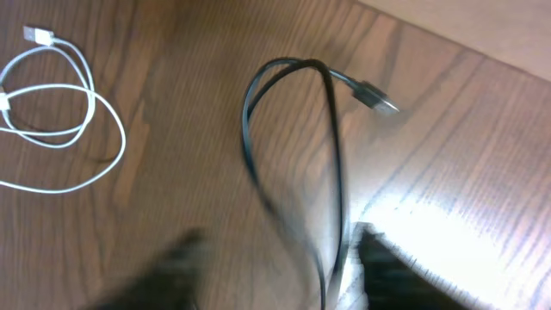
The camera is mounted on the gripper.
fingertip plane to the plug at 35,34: 22 cm.
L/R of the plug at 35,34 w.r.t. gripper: Left.
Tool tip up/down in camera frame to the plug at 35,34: Up.
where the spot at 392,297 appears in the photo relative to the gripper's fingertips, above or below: Below.
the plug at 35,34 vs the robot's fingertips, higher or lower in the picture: Higher.
